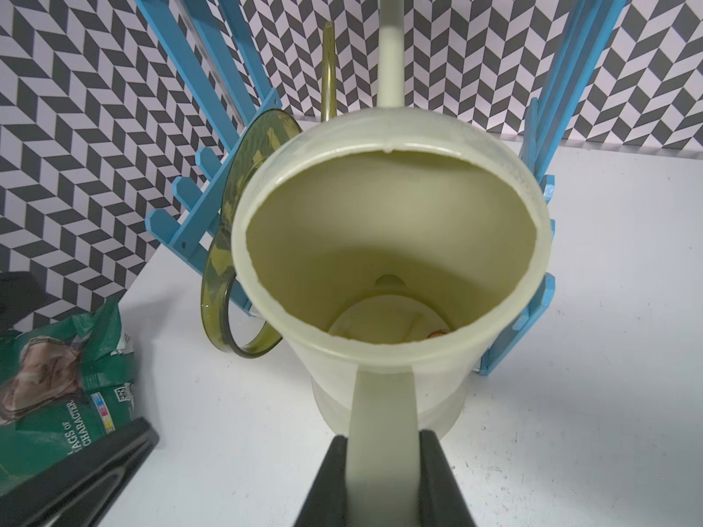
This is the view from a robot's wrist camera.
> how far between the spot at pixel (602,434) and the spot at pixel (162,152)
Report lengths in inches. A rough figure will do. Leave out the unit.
27
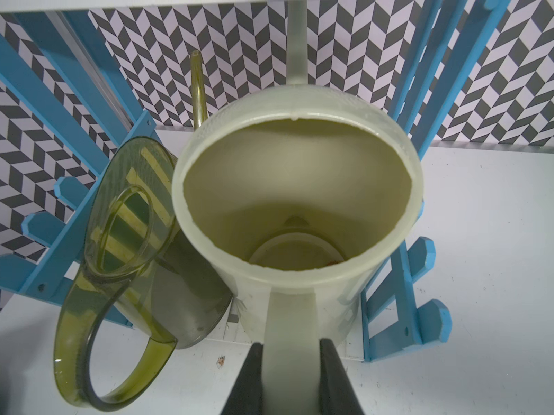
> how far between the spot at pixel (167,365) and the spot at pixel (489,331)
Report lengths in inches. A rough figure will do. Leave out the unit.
15
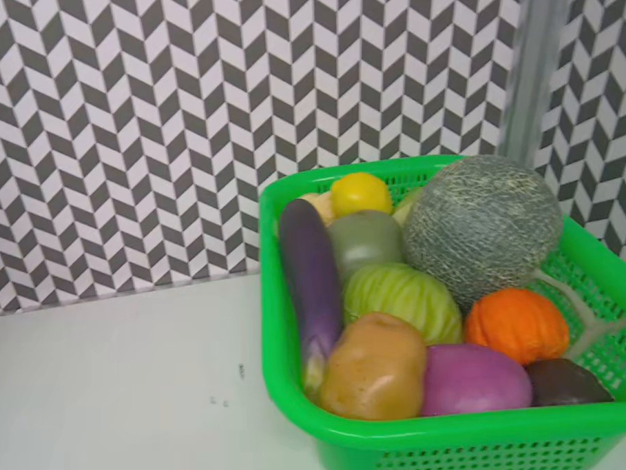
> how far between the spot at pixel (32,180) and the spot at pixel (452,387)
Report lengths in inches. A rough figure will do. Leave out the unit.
18
